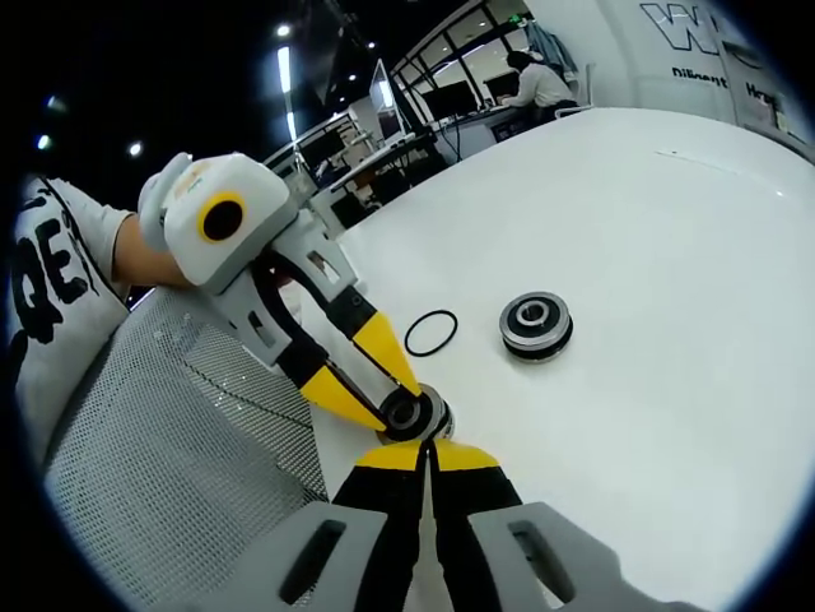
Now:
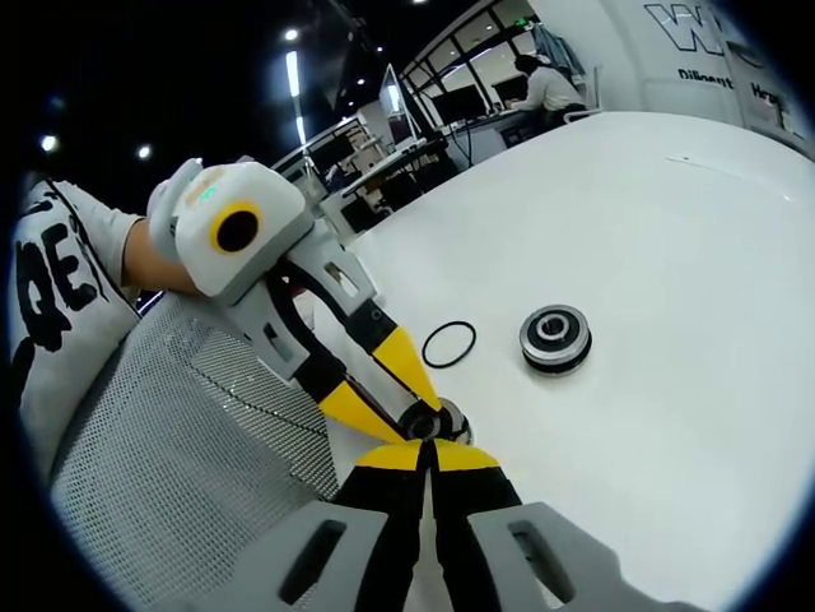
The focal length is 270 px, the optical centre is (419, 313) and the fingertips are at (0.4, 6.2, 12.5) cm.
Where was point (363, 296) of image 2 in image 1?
[344, 283]
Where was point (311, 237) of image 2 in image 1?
[295, 227]
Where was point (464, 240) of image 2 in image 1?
[449, 232]
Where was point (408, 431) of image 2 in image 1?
[388, 417]
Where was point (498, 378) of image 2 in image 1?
[479, 365]
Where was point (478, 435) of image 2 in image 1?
[458, 421]
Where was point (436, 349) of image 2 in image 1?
[418, 338]
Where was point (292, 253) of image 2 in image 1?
[276, 242]
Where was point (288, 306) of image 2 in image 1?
[273, 295]
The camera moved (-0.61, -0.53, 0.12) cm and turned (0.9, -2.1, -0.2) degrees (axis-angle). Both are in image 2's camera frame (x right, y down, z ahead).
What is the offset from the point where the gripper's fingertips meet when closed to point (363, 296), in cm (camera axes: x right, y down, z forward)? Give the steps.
Match in image 1: (344, 283)
Lens distortion: small
Corrected for the turn = (344, 283) rotated by (-0.9, 2.1, 0.2) degrees = (355, 287)
Shift in y = 287 - 296 = -9 px, too small to triangulate
Estimated depth ~ 13.9 cm
Right of the camera = (x - centre x) * depth / focal length = (363 - 419) * 13.9 / 270 = -2.9 cm
Down from the camera = (y - centre y) * depth / focal length = (296 - 313) * 13.9 / 270 = -0.9 cm
From the fingertips = (right, down, depth) - fingertips = (-2.9, -0.9, 13.9) - (0.4, 6.2, 12.5) = (-3.3, -7.1, 1.4) cm
Between the fingers? no
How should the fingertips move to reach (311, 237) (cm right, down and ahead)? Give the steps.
Match in image 1: (295, 227)
Lens distortion: too large to triangulate
Estimated depth ~ 13.7 cm
Right of the camera ~ -6.0 cm
Down from the camera ~ -4.2 cm
From the fingertips = (right, down, depth) - fingertips = (-6.0, -4.2, 13.7) - (0.4, 6.2, 12.5) = (-6.4, -10.4, 1.2) cm
Between the fingers? no
